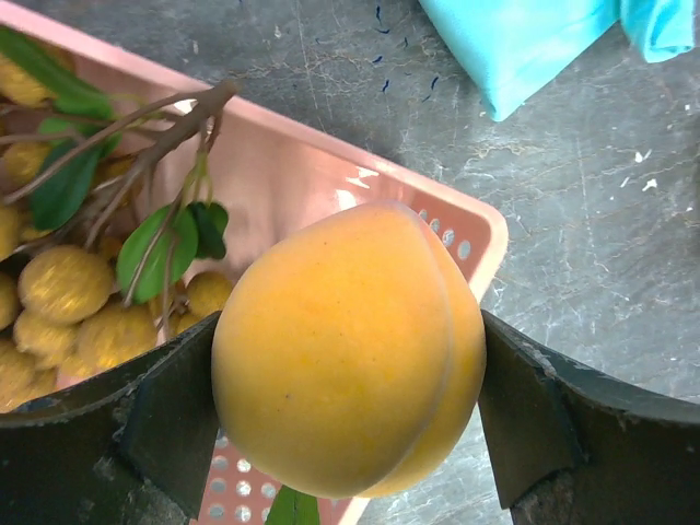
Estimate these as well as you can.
In terms of depth, which comes first from the camera: the spot at (153,48) or the spot at (525,354)?
Answer:
The spot at (525,354) is nearer.
In terms of depth, which comes first from the camera: the pink basket at pixel (296,164) or the spot at (424,254)?
Answer:
The spot at (424,254) is nearer.
In terms of depth, which comes first from the camera: the spot at (59,384) or the spot at (34,458)?
Answer:
The spot at (34,458) is nearer.
